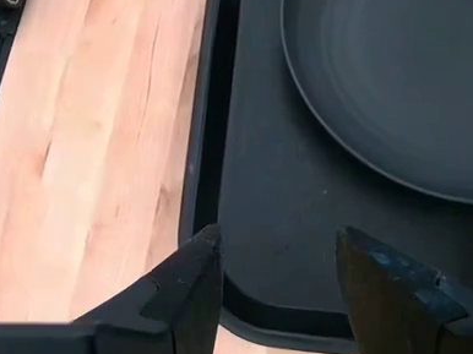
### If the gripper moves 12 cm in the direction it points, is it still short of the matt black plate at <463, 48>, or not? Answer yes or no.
Yes.

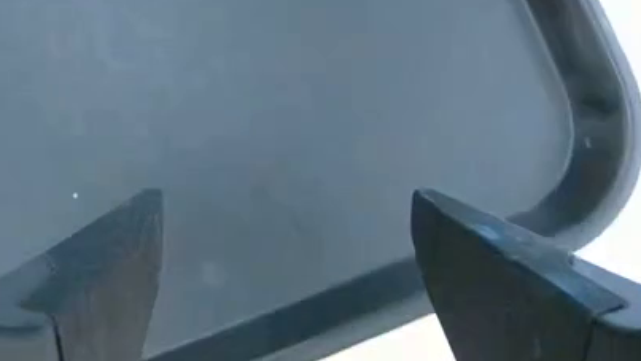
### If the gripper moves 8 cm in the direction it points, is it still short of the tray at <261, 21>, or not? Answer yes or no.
Yes.

